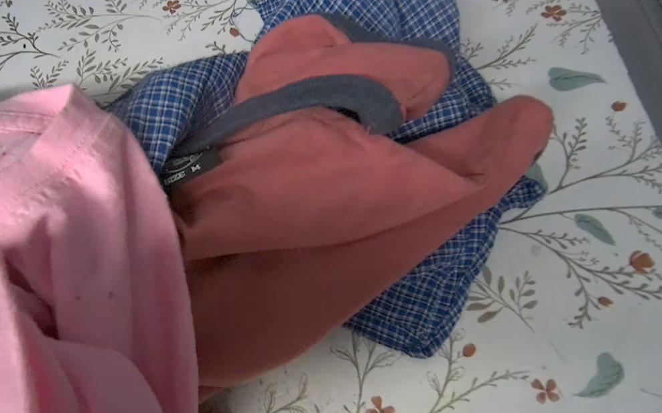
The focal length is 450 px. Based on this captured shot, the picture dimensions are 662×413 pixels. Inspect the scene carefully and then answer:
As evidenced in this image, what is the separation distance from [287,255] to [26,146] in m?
0.117

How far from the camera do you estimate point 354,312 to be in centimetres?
22.3

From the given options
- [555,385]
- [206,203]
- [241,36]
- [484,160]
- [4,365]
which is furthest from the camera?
[241,36]

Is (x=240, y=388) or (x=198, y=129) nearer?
(x=198, y=129)

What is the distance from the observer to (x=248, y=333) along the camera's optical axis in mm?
205

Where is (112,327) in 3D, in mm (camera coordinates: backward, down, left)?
(-146, 40, 78)

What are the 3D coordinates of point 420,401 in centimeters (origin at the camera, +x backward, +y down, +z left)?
(-24.8, 9.7, -4.5)

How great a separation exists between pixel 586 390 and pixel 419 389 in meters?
0.080

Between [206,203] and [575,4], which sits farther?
[575,4]

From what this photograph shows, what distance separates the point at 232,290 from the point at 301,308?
0.112 ft

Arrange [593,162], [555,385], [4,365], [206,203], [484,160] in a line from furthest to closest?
[593,162]
[555,385]
[484,160]
[206,203]
[4,365]

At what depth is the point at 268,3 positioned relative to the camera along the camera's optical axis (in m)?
0.368

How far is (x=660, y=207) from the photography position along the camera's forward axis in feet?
0.980

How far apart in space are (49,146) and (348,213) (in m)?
0.132

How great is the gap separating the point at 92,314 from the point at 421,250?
151 mm

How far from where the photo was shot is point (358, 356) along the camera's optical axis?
0.841ft

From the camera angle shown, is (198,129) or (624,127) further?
(624,127)

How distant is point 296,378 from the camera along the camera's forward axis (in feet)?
0.819

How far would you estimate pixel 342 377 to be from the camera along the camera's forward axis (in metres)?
0.251

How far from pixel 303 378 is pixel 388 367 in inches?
1.85

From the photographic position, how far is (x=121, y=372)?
133mm

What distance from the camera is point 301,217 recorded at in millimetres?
213

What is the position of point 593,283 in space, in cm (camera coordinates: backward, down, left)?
(-27.9, 4.1, -13.8)
